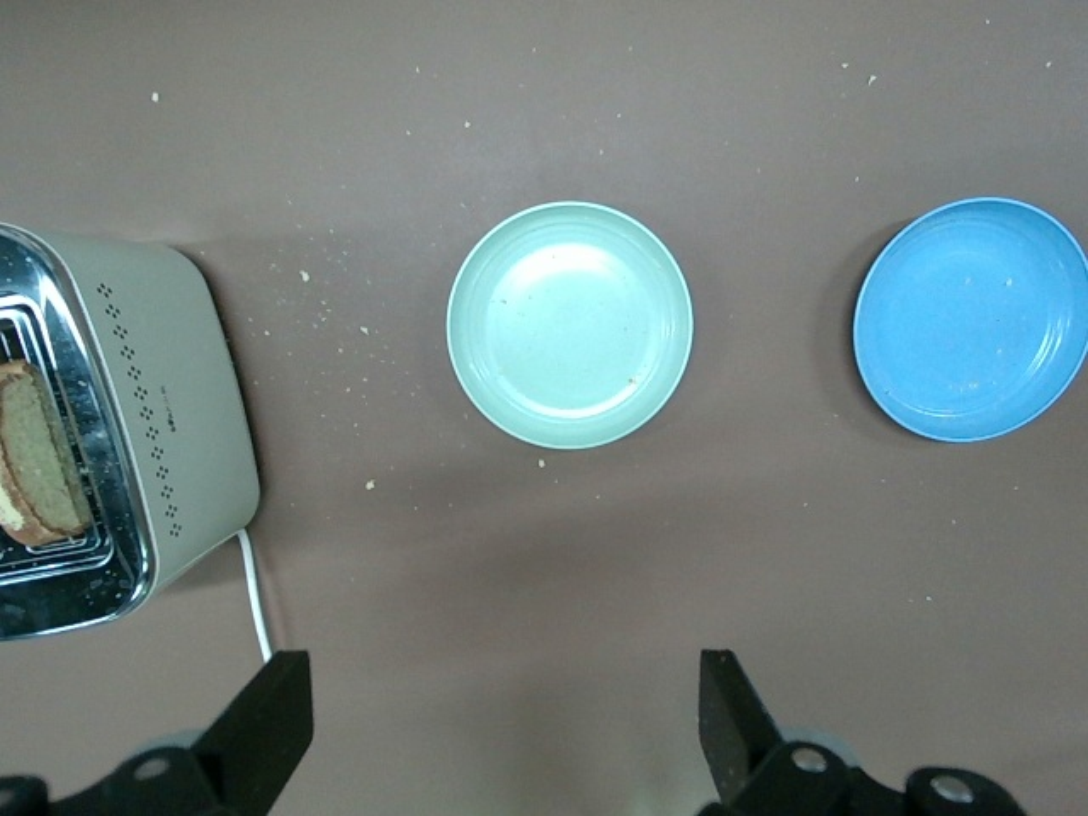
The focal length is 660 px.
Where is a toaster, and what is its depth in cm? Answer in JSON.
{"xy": [114, 318], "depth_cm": 40.1}
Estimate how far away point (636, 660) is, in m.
0.604
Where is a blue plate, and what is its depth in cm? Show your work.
Location: (973, 301)
Edge pixels: (970, 199), (970, 441)
Size in the image = 441 − 199 = 242 px
Actual size ≈ 19.8 cm
Distance = focal length × actual size / size in the image = 660 × 19.8 / 242 = 54.0 cm
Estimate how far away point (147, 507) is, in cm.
40.1
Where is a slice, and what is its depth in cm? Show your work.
Location: (43, 502)
Edge pixels: (45, 381), (45, 543)
Size in the image = 543 − 381 = 162 px
Actual size ≈ 9.2 cm
Distance = focal length × actual size / size in the image = 660 × 9.2 / 162 = 37.5 cm
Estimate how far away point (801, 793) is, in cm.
9.6
